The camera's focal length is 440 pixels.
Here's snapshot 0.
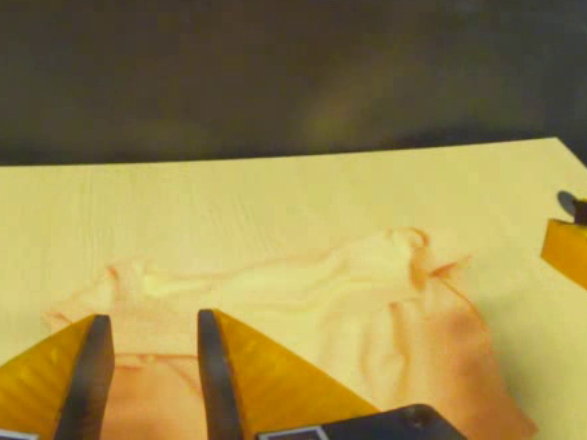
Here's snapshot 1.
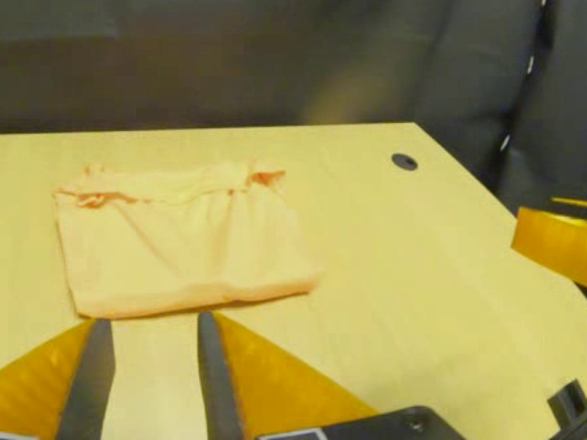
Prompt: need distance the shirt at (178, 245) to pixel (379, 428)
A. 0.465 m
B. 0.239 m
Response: A

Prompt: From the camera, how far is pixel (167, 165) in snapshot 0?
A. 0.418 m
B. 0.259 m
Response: A

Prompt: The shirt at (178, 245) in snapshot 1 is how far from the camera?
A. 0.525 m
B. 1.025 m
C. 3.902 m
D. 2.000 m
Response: A

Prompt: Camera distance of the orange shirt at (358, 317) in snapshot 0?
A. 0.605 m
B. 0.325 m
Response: B

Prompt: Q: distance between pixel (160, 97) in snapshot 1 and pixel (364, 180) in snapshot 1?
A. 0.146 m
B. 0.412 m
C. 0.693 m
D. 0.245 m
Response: B

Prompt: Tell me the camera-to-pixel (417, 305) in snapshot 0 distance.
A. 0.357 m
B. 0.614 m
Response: A

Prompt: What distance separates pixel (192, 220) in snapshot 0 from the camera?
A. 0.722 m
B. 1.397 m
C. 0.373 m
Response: C

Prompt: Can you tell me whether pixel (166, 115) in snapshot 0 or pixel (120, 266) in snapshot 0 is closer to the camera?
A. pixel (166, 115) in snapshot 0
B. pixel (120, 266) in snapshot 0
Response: B

